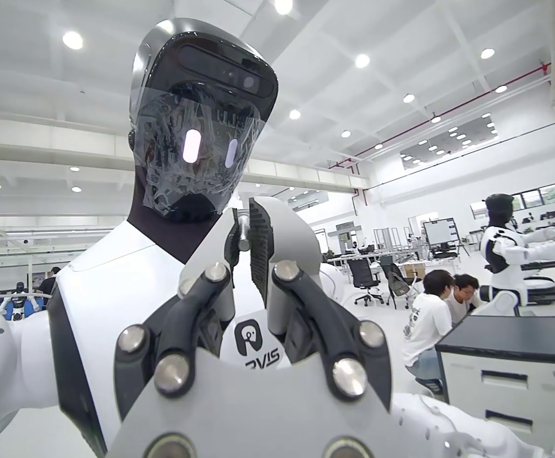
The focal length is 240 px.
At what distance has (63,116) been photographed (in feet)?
11.843

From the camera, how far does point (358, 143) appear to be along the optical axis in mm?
6283

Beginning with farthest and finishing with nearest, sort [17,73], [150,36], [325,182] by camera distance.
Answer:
[325,182] → [17,73] → [150,36]

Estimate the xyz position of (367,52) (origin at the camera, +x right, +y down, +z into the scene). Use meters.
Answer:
(1.428, -2.805, 3.519)

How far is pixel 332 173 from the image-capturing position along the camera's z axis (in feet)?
22.079

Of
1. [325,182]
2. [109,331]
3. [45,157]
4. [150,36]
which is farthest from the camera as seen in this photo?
[325,182]

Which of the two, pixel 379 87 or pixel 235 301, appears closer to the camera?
pixel 235 301

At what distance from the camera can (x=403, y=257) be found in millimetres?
4199

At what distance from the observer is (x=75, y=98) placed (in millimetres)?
3347

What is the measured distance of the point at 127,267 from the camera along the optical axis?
0.804 ft

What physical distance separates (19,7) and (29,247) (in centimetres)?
470.4

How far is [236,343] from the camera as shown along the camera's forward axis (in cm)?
23.3

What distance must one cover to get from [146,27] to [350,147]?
5265 millimetres

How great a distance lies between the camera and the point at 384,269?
3.315 meters

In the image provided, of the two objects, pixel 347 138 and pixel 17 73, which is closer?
pixel 17 73

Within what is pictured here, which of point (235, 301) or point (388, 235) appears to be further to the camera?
point (388, 235)

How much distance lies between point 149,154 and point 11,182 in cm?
682.0

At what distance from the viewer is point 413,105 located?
4.822 m

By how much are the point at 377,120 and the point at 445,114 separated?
1.595 m

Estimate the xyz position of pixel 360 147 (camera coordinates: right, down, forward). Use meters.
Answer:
(2.253, -2.278, 6.474)

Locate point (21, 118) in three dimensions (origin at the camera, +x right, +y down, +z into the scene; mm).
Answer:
(-4174, -1791, 3257)

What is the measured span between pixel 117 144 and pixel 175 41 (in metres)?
4.954

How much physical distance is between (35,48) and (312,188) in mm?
5806
